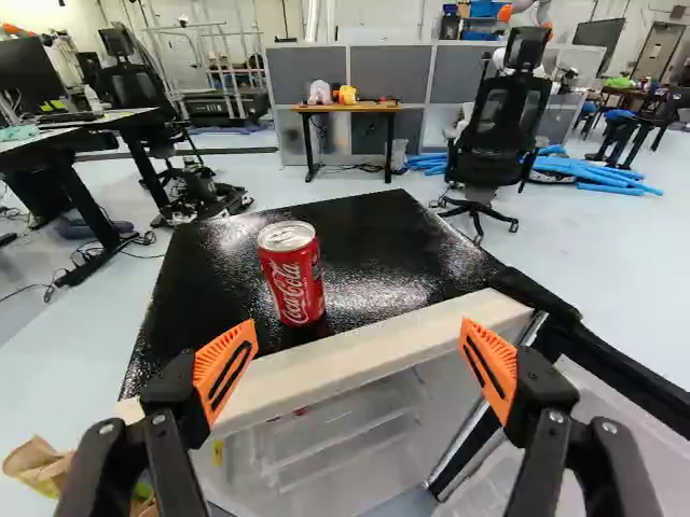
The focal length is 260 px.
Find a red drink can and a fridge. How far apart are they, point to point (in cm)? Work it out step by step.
Red drink can: pixel (289, 278), depth ≈ 24.2 cm
Fridge: pixel (367, 242), depth ≈ 41.8 cm
Offset across the image ≈ 9.6 cm
Depth offset = 41.8 − 24.2 = 17.6 cm
Distance = √(offset across the image² + depth offset²) = √(9.6² + 17.6²) = 20.0 cm
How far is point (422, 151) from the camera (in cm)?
306.3
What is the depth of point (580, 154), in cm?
347.0
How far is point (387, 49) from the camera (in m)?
2.447
